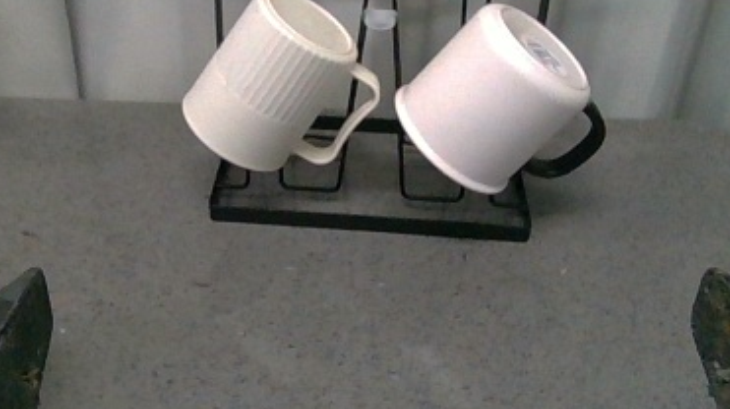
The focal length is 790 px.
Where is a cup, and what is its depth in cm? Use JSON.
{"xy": [284, 63], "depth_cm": 47.2}
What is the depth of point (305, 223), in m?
0.554
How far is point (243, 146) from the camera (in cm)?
49.9
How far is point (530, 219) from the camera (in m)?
0.544
